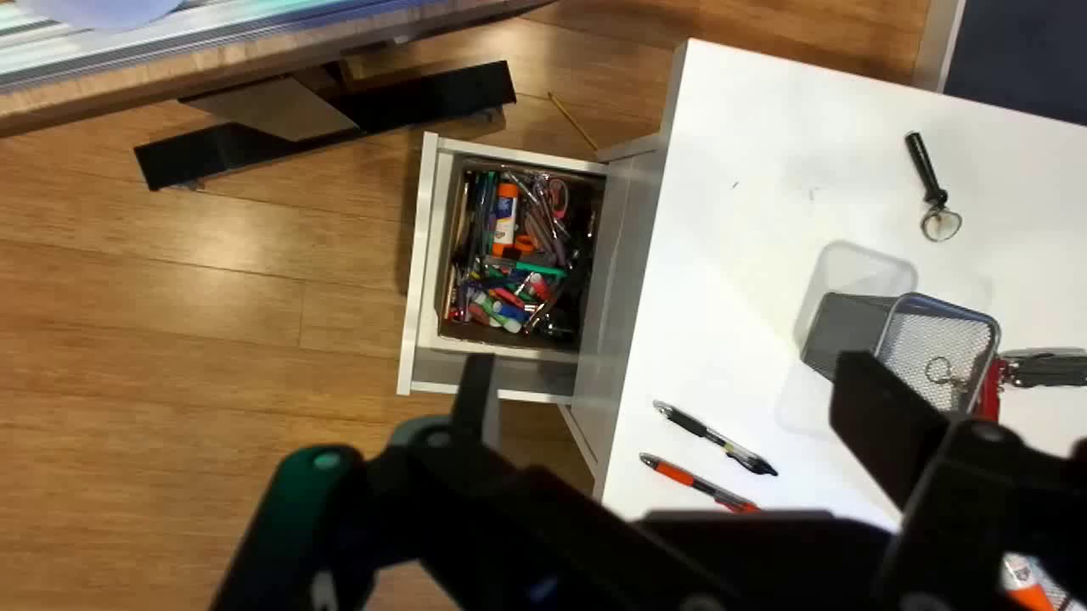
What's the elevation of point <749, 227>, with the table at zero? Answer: It's 0.0cm up.
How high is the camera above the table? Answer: It's 50.7cm up.
